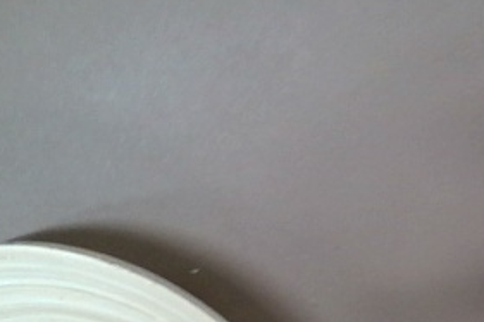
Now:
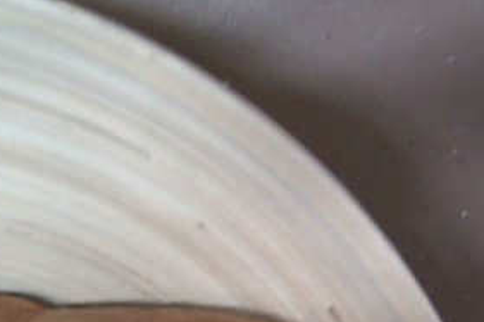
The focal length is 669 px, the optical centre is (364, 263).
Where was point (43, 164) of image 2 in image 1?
[109, 321]
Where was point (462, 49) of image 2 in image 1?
[307, 254]
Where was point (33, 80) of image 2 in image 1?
[104, 289]
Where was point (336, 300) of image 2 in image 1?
out of view
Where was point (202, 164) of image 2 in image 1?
out of view
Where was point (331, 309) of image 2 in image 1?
out of view
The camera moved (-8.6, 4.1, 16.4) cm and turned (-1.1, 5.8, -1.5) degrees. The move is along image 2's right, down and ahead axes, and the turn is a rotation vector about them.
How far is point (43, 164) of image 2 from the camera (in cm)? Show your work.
Match in image 1: (109, 321)
Lens distortion: small
Without the rotation = (109, 321) rotated by (1.1, -5.8, 1.5) degrees = (27, 303)
Disparity in y = 303 - 164 = 139 px
Pixels from centre = 303 - 263 = 40 px
Depth = (focal length * move down - pixels from centre * move ahead) / disparity = (669 * 4.1 - 40 * 16.4) / 139 = (2742.9 - 656) / 139 = 2086.9 / 139 = 15.0 cm
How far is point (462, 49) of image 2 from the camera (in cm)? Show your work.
Match in image 1: (307, 254)
Lens distortion: small
Without the rotation = (307, 254) rotated by (1.1, -5.8, 1.5) degrees = (238, 239)
Disparity in x = 238 - 462 = -224 px
Pixels from centre = 238 - 364 = -126 px
Depth = (focal length * move right - pixels from centre * move ahead) / disparity = (669 * (-8.6) - (-126) * 16.4) / (-224) = (-5753.4 - (-2066.4)) / (-224) = -3687 / (-224) = 16.5 cm
